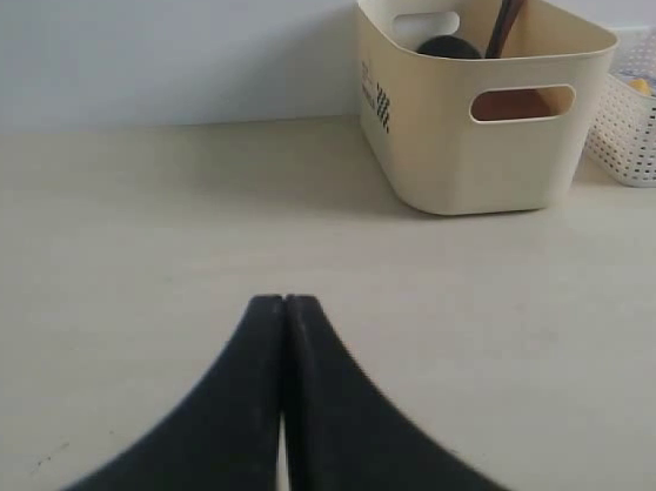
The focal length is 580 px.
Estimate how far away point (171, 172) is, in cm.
59.2
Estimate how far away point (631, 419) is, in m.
0.322
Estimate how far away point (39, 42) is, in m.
0.630
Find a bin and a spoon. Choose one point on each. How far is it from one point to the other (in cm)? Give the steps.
Bin: pixel (475, 163), depth ≈ 46.5 cm
Spoon: pixel (511, 9), depth ≈ 59.1 cm
Offset across the image ≈ 17.8 cm
Depth offset = 59.1 − 46.5 = 12.6 cm
Straight-line distance = √(offset across the image² + depth offset²) = √(17.8² + 12.6²) = 21.8 cm
